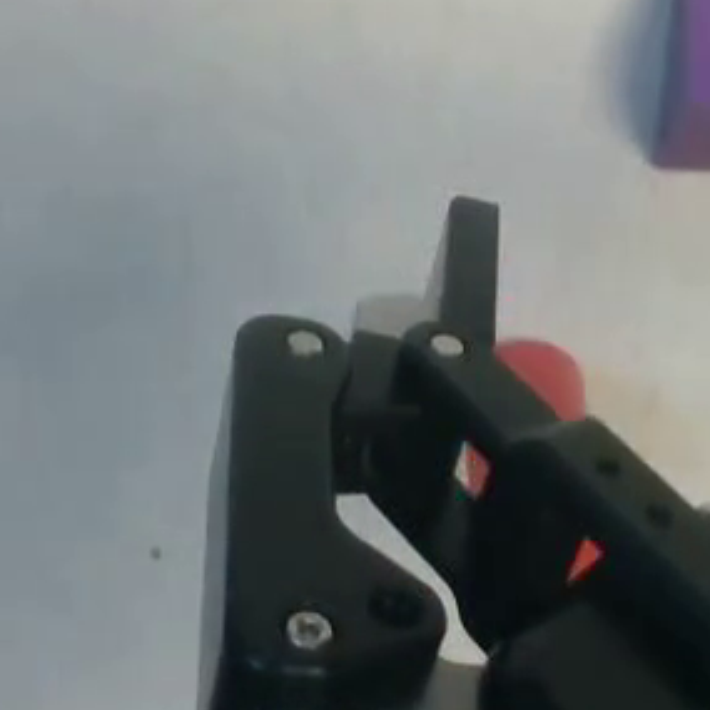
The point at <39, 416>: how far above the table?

Approx. 0 millimetres

